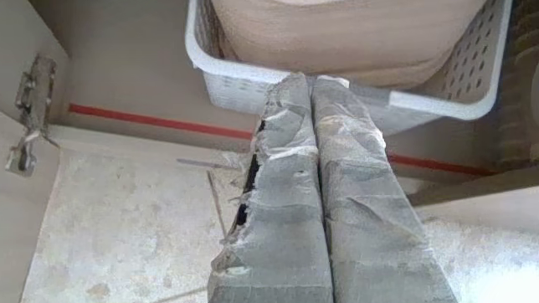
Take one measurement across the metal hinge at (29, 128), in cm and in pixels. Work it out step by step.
Physical size: about 11.3 cm
Endpoints: (23, 175), (39, 56)
Apparent size = sqrt((39 - 23)^2 + (175 - 56)^2) = 120 px
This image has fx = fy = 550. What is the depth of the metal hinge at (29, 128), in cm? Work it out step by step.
Depth = focal length * physical size / apparent size = 550 * 11.3 / 120 = 51.8 cm
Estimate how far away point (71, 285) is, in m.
0.64
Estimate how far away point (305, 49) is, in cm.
44.8
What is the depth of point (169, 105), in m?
0.62
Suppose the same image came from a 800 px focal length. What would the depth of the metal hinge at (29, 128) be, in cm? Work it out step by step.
Depth = focal length * physical size / apparent size = 800 * 11.3 / 120 = 75.3 cm
